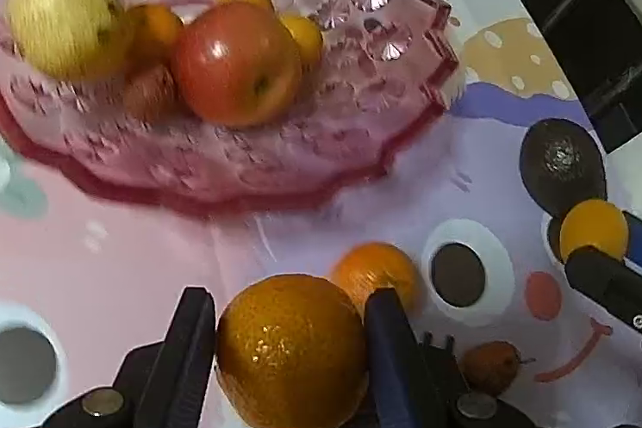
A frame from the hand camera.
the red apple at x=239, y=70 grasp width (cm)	6.6
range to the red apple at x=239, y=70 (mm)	259
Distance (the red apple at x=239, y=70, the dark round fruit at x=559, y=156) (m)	0.207
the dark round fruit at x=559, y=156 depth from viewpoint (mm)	305
